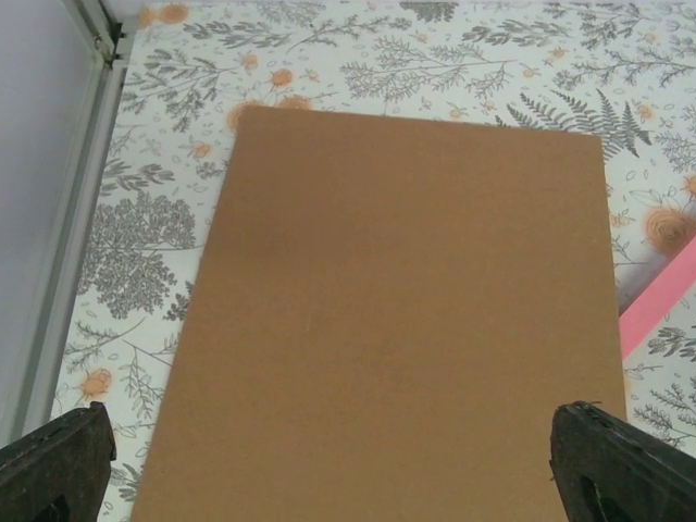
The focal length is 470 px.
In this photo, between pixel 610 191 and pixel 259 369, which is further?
pixel 610 191

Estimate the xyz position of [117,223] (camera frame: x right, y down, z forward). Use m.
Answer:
(-0.188, -0.031, 0.371)

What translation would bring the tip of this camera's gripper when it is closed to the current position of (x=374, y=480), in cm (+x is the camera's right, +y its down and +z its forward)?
(2.1, 10.9, 21.3)

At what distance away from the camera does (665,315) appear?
364mm

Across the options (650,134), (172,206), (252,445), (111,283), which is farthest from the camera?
(650,134)

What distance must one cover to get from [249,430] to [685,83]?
493mm

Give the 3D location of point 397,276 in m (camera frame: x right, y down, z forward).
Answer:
(0.037, 0.012, 0.363)

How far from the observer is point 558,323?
0.351 meters

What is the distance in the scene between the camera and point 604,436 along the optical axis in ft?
0.256

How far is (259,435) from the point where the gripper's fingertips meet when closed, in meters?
0.242

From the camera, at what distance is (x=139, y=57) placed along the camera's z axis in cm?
44.1

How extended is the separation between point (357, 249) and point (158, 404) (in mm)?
184

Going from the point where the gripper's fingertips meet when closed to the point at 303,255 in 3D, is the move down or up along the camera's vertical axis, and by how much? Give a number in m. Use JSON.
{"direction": "up", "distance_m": 0.039}

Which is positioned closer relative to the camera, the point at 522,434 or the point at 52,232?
the point at 522,434

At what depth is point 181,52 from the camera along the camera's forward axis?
1.457ft

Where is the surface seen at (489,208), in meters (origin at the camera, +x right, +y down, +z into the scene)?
(0.115, -0.043, 0.391)

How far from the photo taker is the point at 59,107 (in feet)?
1.340

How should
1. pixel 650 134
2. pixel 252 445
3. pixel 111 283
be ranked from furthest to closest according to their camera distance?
1. pixel 650 134
2. pixel 111 283
3. pixel 252 445

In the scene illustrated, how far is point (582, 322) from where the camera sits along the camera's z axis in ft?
1.146

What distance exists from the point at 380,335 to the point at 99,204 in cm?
25.2

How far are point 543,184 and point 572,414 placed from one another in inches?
13.72

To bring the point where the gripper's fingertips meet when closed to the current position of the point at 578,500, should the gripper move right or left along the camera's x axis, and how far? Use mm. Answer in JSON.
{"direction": "right", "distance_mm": 45}

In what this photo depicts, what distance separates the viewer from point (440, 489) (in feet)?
1.012

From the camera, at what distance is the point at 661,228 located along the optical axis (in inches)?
15.47

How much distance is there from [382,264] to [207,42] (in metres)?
0.284

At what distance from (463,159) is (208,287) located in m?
0.238

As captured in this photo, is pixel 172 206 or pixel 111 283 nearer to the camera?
pixel 111 283
